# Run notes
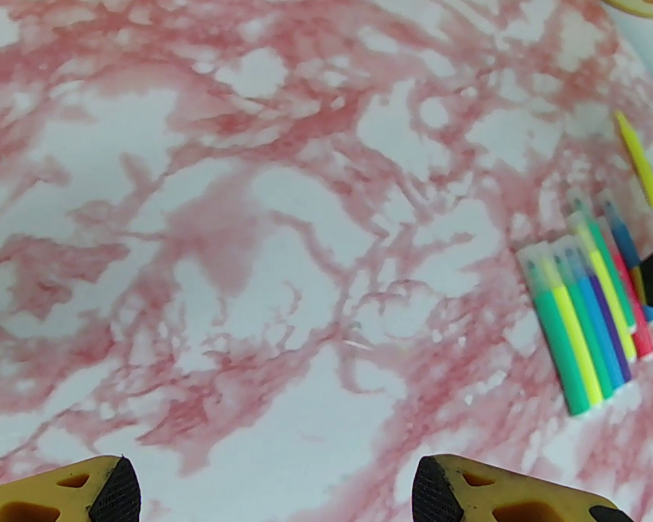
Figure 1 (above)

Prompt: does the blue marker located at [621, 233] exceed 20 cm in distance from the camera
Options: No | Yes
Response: Yes

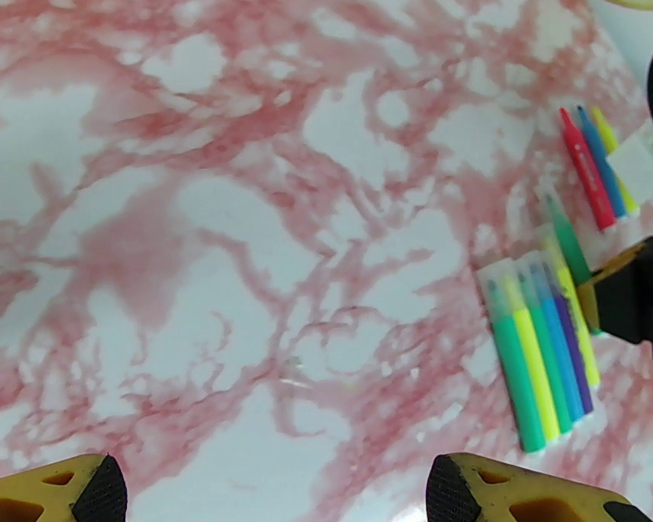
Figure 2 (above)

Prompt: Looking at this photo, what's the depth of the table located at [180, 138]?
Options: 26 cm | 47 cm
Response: 26 cm

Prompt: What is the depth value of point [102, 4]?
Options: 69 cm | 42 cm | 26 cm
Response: 26 cm

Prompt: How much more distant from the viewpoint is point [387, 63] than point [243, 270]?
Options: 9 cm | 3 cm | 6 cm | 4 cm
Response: 9 cm

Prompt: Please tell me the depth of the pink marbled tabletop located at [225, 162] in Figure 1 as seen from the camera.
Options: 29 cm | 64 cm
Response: 29 cm

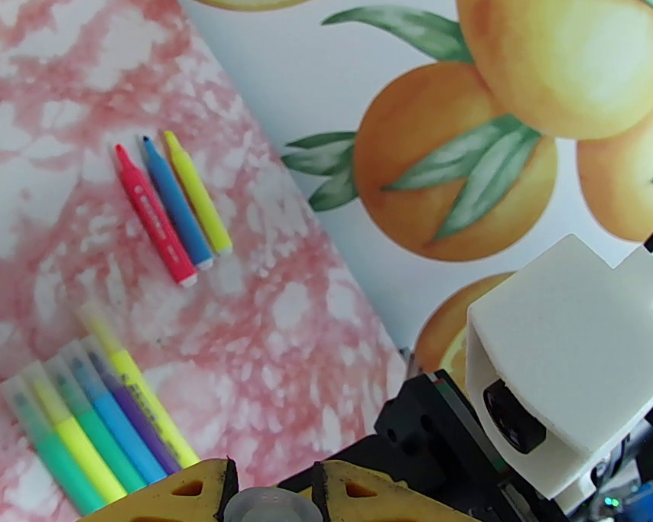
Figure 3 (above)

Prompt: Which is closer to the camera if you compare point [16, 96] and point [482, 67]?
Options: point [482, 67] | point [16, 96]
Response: point [16, 96]

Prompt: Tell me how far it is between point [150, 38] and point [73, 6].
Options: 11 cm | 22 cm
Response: 11 cm

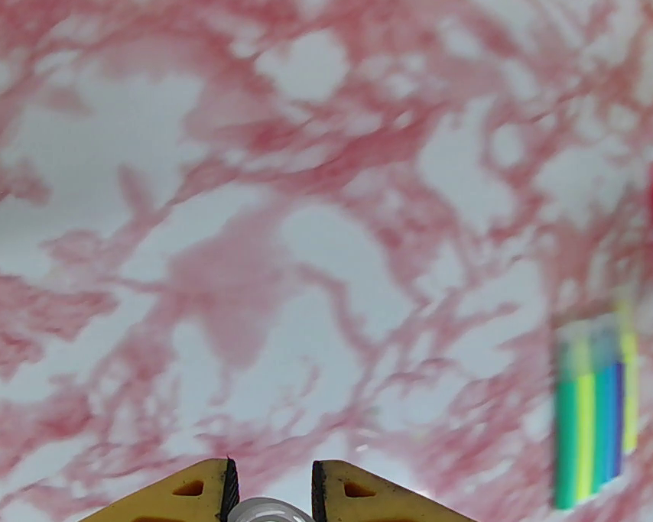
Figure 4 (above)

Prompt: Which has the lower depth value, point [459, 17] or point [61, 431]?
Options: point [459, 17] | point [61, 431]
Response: point [61, 431]

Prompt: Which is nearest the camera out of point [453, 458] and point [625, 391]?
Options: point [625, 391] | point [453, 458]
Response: point [453, 458]

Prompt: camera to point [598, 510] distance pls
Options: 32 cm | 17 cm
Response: 32 cm

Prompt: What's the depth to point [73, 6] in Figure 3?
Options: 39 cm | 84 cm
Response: 39 cm

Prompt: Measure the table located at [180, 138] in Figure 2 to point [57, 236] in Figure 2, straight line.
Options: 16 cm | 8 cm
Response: 8 cm

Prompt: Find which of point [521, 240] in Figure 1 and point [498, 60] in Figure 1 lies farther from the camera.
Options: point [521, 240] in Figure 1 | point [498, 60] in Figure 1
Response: point [498, 60] in Figure 1

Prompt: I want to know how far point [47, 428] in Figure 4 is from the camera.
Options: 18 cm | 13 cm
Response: 18 cm

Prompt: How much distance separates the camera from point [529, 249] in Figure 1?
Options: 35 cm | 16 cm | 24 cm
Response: 35 cm

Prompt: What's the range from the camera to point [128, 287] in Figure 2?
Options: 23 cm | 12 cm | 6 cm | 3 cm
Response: 23 cm

